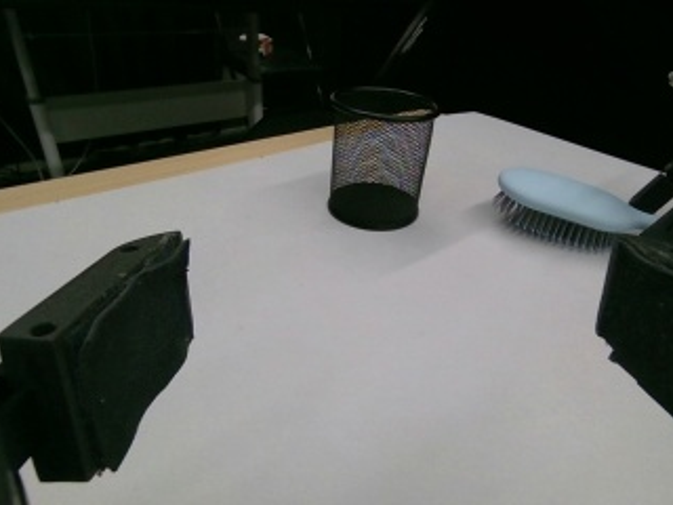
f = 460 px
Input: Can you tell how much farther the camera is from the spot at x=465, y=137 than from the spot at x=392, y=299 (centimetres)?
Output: Depth-wise, the spot at x=465, y=137 exceeds the spot at x=392, y=299 by 30.1 centimeters.
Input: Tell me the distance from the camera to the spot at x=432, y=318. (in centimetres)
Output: The distance between the lens and the spot at x=432, y=318 is 29.8 centimeters.
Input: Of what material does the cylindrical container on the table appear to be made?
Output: It appears to be made of metal mesh.
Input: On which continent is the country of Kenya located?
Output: Africa.
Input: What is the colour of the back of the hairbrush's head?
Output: Light blue.
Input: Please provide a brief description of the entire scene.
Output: A cylindrical mesh container and a hairbrush rest on a pale tabletop, with two dark gripper fingers visible at the left and right edges. The background is dark, with some dimly lit framework at the upper left.
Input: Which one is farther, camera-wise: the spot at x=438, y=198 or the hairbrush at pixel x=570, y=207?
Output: When the spot at x=438, y=198 and the hairbrush at pixel x=570, y=207 are compared by camera distance, the farther is the spot at x=438, y=198.
